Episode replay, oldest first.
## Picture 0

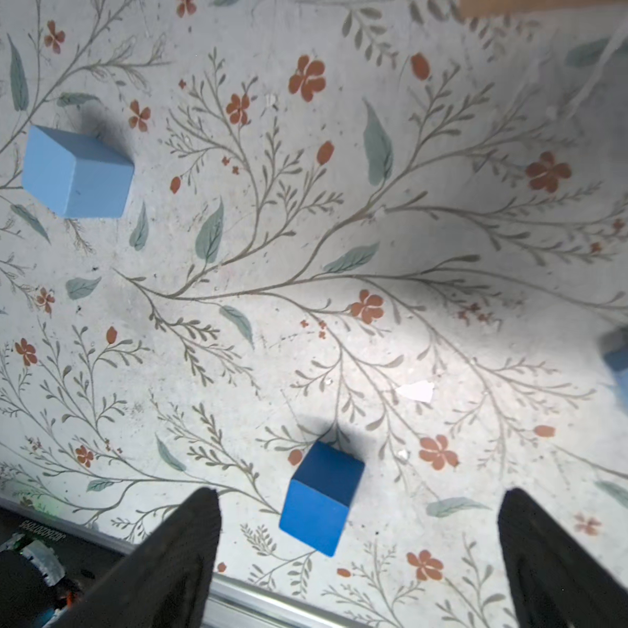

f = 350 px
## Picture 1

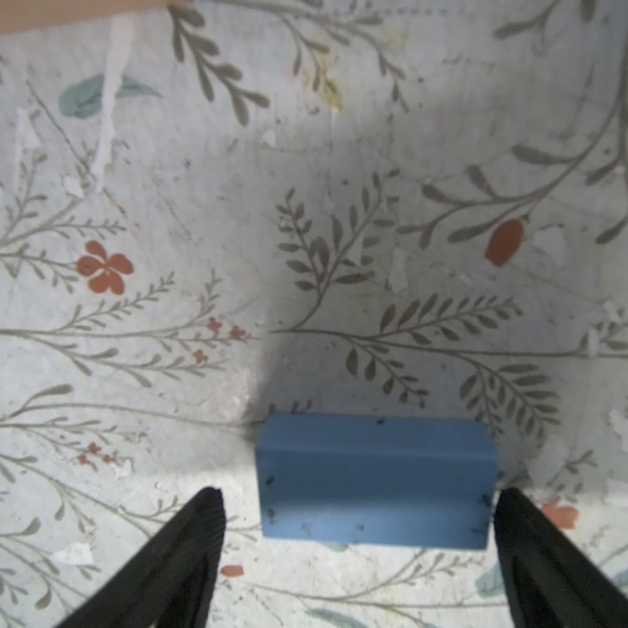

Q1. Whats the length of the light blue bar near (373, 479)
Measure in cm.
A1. 6.0cm.

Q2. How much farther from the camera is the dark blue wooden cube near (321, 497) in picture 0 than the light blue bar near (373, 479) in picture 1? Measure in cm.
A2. 7.1cm.

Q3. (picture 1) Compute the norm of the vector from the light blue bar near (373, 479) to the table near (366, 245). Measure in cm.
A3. 5.5cm.

